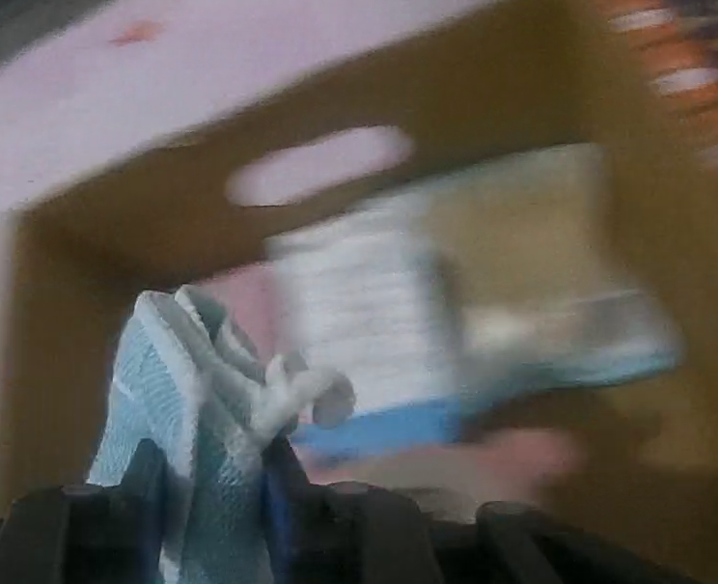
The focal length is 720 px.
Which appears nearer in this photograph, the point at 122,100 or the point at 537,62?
the point at 537,62

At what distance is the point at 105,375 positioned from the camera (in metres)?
0.332

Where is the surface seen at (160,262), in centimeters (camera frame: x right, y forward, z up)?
(-10.1, 35.8, 1.6)

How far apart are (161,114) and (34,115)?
5.92 inches

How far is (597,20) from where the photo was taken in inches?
9.90

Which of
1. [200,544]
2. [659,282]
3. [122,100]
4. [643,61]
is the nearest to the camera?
[200,544]

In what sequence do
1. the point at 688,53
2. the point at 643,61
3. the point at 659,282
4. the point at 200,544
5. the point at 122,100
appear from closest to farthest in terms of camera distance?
the point at 200,544 < the point at 643,61 < the point at 659,282 < the point at 688,53 < the point at 122,100

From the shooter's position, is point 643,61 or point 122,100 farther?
point 122,100

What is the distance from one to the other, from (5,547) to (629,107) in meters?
0.251

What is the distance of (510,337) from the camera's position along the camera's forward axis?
286mm

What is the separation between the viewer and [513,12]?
26.1cm

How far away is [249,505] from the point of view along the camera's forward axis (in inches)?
4.42

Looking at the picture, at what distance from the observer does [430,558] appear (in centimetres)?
7.9

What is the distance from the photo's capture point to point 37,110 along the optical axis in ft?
1.819

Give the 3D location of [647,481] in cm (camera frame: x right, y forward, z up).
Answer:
(12.0, 27.1, -7.4)

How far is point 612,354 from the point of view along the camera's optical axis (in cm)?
27.1

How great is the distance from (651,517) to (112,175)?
269 millimetres

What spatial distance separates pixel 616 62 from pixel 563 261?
0.277 ft

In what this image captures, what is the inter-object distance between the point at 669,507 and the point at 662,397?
4.5cm

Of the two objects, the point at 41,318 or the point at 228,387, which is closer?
the point at 228,387

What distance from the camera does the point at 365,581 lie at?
0.240ft

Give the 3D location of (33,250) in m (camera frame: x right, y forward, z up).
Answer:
(-0.150, 0.311, 0.020)
